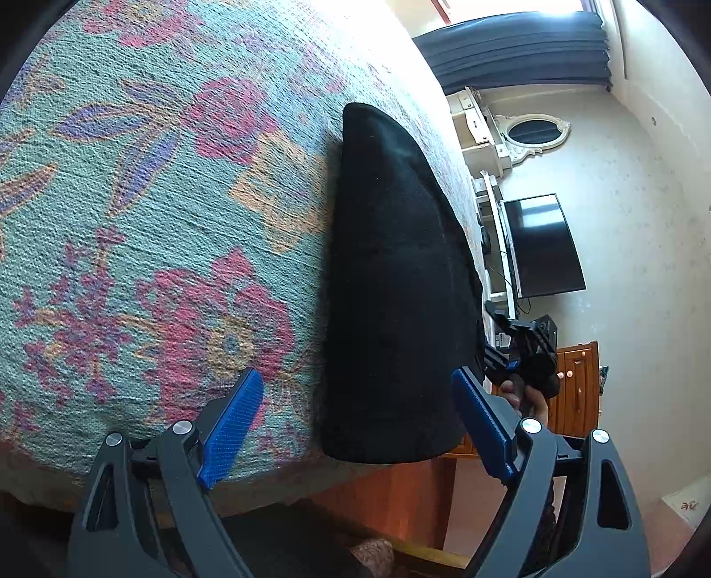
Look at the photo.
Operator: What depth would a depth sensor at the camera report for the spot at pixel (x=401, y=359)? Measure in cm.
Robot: 13 centimeters
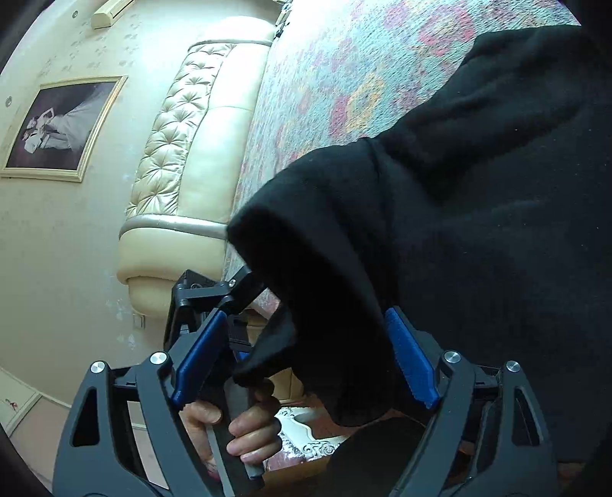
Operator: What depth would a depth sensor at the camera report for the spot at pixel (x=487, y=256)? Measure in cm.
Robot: 10 centimeters
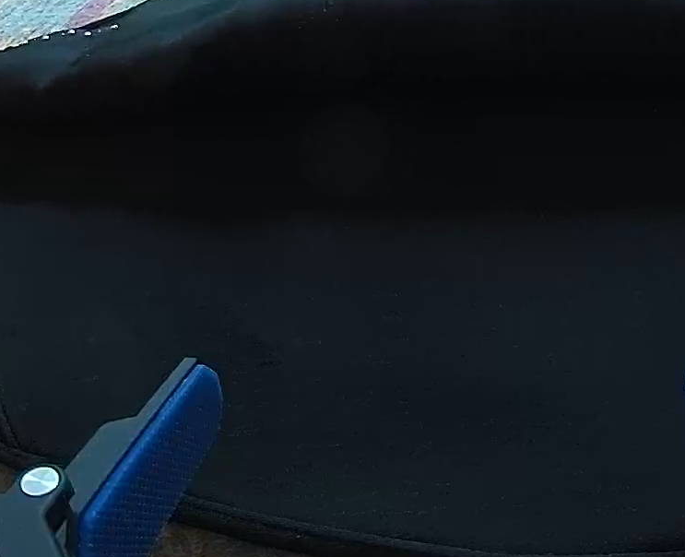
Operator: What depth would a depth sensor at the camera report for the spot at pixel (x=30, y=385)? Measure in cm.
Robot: 20 centimeters
